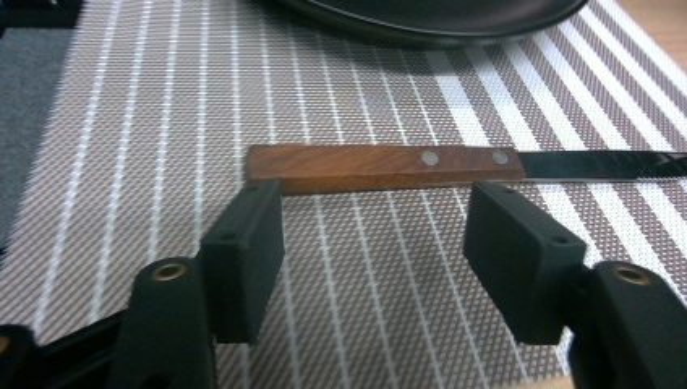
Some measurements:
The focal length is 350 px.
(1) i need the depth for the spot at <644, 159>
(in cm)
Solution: About 14.9 cm
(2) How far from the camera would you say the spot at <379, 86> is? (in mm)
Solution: About 152 mm
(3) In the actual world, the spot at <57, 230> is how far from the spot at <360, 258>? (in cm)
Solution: About 9.0 cm
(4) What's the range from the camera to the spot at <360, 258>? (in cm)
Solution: About 11.0 cm
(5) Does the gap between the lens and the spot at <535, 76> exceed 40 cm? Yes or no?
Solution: No
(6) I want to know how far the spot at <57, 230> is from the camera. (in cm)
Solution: About 10.2 cm
